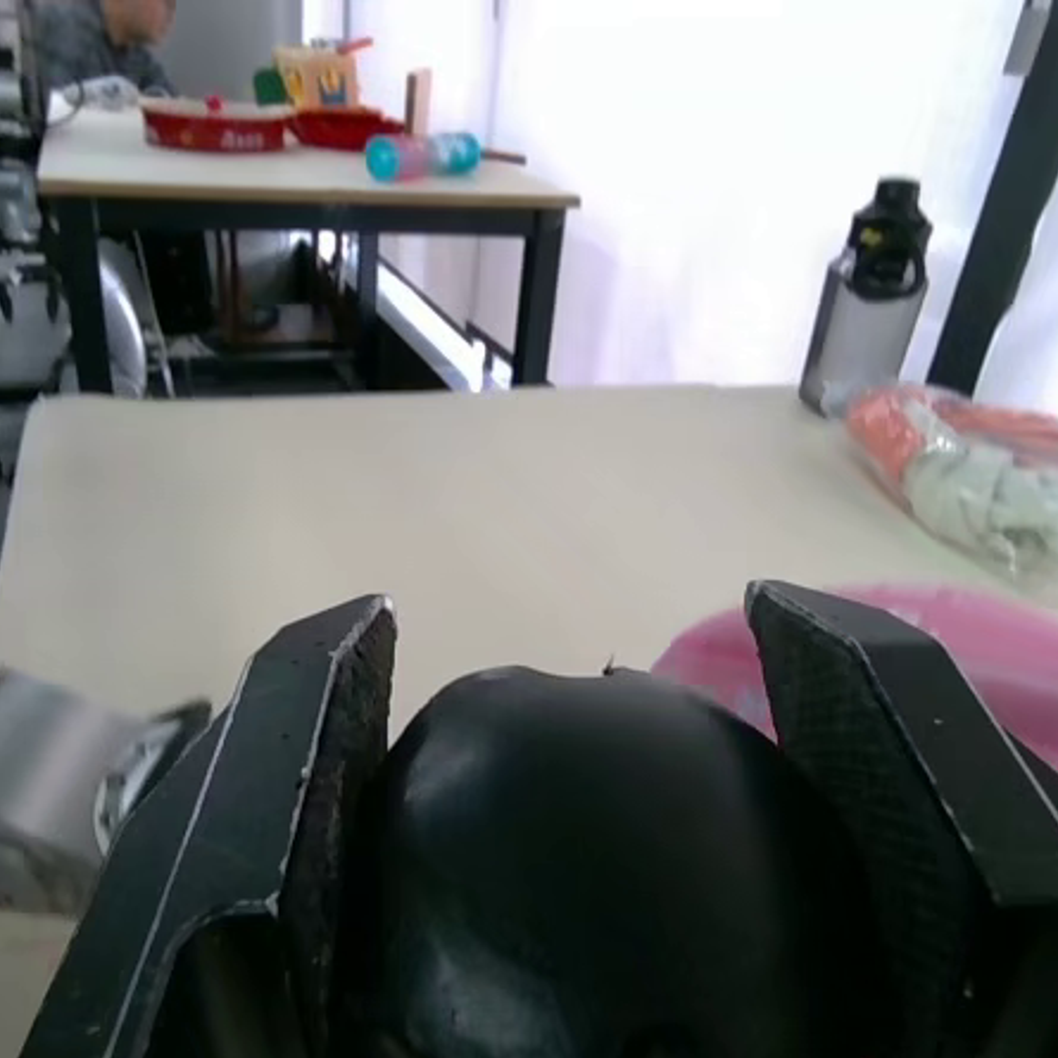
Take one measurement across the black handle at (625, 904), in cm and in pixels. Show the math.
Actual size ~ 3.8 cm
Opposite edges: (350, 904), (866, 904)
Size in the image = 866 - 350 = 516 px
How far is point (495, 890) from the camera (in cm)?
6.4
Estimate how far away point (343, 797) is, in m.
0.072
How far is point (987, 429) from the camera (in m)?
0.670
